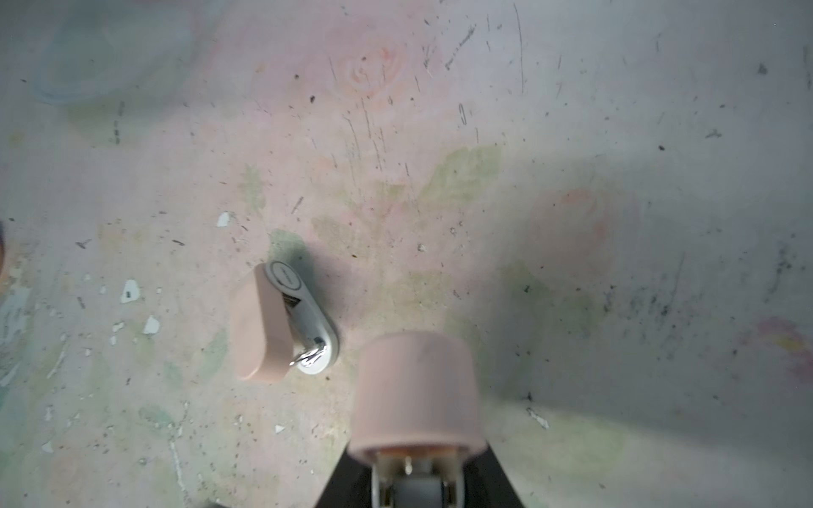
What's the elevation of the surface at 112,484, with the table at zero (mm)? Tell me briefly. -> It's 0 mm up.
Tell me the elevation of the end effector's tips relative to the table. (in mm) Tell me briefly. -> The drop is 61 mm.
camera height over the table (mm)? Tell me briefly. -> It's 156 mm up.
